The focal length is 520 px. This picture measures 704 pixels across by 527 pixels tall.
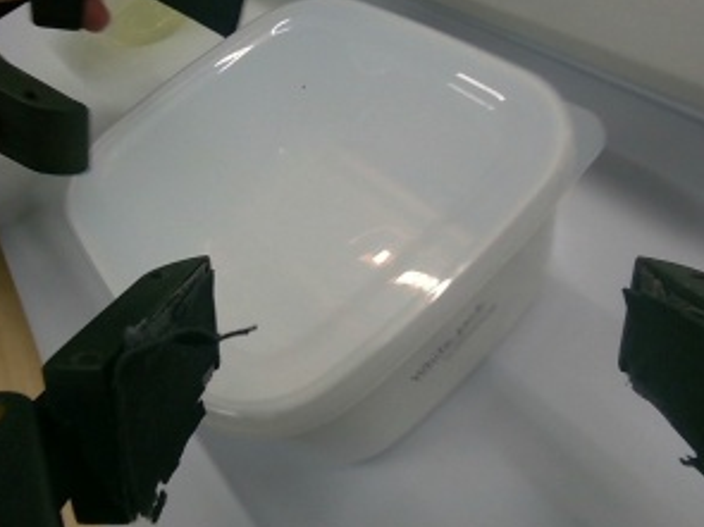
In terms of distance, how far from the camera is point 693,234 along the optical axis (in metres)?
0.159

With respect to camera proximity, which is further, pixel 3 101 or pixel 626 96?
pixel 626 96

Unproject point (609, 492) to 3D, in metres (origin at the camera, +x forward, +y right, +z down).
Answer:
(0.132, 0.067, 0.059)

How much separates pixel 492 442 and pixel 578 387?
29 mm

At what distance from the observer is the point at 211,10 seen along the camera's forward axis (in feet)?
0.646

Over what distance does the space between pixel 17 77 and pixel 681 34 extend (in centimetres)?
21.0

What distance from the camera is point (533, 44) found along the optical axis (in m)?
0.216

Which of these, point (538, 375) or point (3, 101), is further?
point (538, 375)

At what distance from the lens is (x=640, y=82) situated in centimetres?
18.6

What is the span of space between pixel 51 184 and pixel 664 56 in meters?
0.285

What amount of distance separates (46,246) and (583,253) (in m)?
0.234

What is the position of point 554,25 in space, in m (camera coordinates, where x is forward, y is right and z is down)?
(0.202, 0.081, -0.096)

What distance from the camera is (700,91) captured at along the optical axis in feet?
0.555

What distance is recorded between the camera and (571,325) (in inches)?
6.17

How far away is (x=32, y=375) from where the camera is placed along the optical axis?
225 millimetres

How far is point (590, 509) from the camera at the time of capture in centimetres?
13.1

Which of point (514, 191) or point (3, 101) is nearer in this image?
point (514, 191)

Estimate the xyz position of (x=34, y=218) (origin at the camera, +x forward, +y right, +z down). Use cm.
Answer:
(26.3, -15.7, -2.3)

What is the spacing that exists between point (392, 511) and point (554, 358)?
0.065m

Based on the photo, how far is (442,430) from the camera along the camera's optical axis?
15.3 centimetres

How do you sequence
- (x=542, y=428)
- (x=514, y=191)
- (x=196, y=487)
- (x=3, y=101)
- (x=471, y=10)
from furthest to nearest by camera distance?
(x=471, y=10) → (x=196, y=487) → (x=542, y=428) → (x=3, y=101) → (x=514, y=191)

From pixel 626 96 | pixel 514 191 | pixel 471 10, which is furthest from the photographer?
pixel 471 10

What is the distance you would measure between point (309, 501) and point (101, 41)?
323 mm
